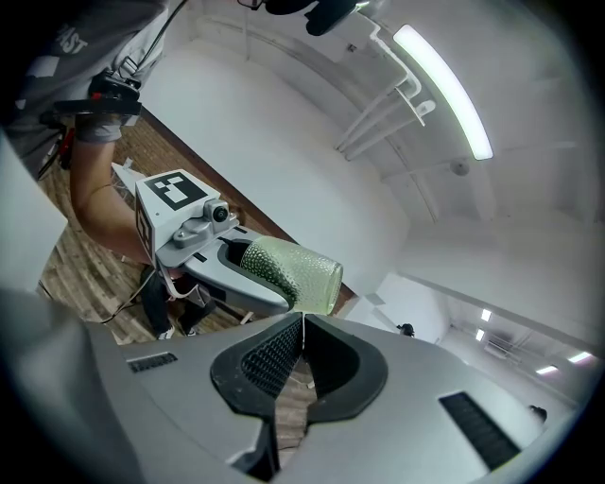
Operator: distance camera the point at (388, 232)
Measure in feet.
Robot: 7.2
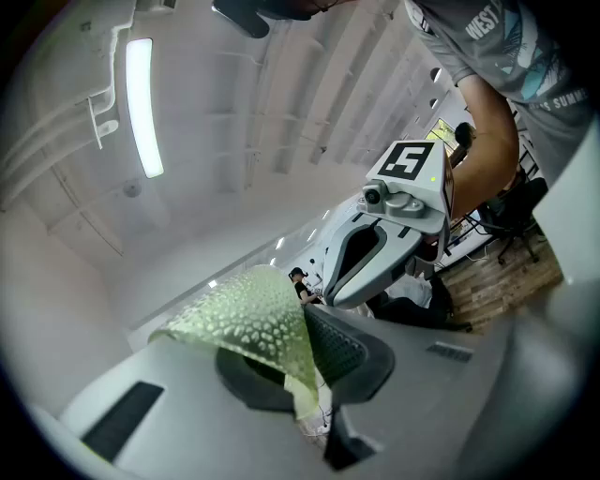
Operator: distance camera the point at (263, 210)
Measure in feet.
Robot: 8.9
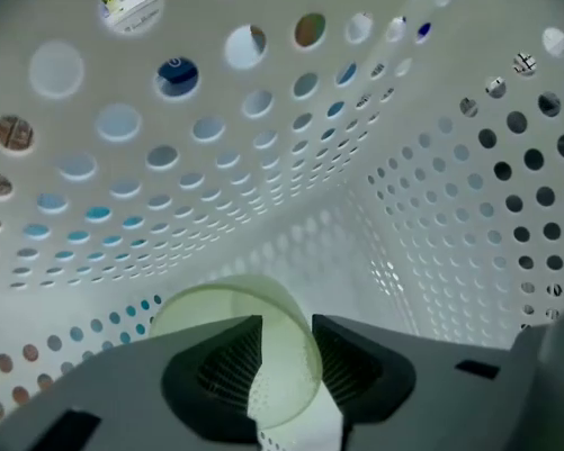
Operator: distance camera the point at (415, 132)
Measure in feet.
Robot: 0.3
